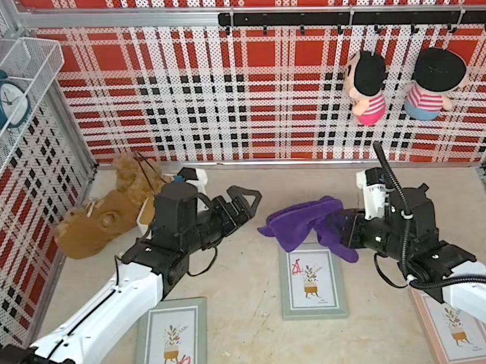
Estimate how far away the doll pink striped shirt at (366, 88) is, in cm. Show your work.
Physical size ~ 17.7 cm
Endpoints: (364, 50), (367, 127)
Size in the image = sqrt((367 - 364)**2 + (127 - 50)**2) = 77 px
Focal length ~ 420 px
Depth = focal length * physical size / size in the image = 420 * 17.7 / 77 = 96.5 cm
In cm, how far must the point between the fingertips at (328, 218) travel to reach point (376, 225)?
12.8
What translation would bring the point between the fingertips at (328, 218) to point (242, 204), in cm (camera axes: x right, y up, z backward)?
-16.3, 2.7, 10.3
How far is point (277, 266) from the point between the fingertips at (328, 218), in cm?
24.3
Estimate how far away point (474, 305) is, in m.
0.561
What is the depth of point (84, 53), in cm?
100.3
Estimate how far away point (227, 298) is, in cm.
97.1
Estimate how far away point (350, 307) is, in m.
0.946
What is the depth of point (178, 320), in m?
0.921
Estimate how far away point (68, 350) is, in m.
0.452
